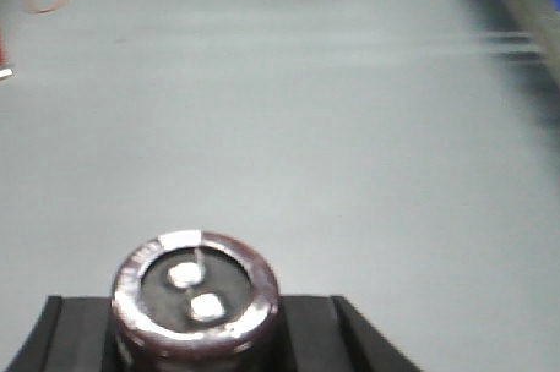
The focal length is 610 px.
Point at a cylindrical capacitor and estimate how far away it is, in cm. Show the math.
Position in the image: (196, 294)
Opposite edges: (121, 354), (265, 354)
Size in the image = 265 - 121 = 144 px
Real size ~ 2.8 cm
Distance from the camera = focal length * real size / size in the image = 610 * 2.8 / 144 = 11.9 cm
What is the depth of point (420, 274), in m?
1.370
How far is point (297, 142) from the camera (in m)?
1.680
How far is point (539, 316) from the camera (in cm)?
128.3
